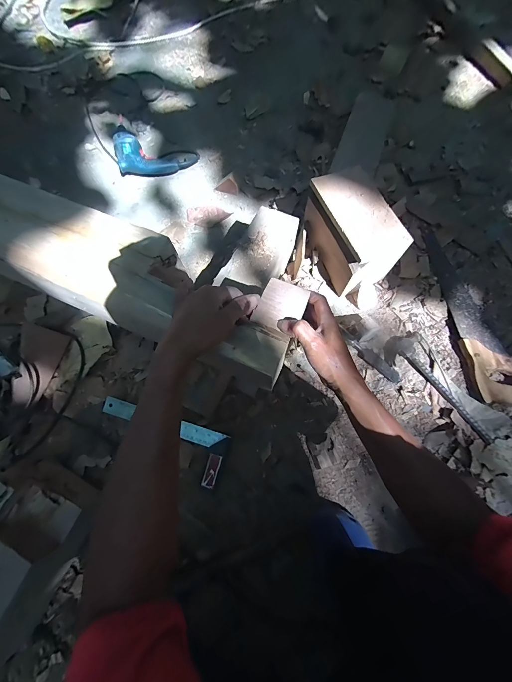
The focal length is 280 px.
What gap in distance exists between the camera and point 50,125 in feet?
3.08

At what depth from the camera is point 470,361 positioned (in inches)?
25.36

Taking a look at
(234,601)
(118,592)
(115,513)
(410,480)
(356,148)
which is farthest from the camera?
(356,148)

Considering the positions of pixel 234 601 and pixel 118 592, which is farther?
pixel 234 601

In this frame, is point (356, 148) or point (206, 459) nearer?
point (206, 459)

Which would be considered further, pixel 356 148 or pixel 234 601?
pixel 356 148

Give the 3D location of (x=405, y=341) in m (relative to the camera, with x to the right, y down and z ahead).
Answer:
(0.356, 0.002, 0.667)

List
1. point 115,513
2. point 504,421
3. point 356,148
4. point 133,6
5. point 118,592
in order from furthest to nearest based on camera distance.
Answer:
point 133,6 → point 356,148 → point 504,421 → point 115,513 → point 118,592

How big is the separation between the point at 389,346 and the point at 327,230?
320 mm

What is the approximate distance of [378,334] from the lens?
0.70 metres

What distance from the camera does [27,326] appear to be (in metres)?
0.68

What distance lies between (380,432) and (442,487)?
0.08 m

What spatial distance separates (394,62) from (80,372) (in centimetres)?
142.8

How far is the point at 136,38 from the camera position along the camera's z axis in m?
1.05

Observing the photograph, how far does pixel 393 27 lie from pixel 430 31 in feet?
0.45

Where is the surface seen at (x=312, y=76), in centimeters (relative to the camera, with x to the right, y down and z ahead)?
(20.2, -95.7, 101.2)

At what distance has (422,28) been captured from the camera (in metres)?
1.04

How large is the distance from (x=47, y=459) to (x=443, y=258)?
1.07 meters

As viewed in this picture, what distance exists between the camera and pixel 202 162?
2.925ft

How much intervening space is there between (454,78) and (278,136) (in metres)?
0.69

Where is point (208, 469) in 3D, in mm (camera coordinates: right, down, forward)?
(-102, 274, 598)

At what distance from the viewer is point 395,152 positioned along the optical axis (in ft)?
2.93

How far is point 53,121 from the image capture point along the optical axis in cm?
94.3
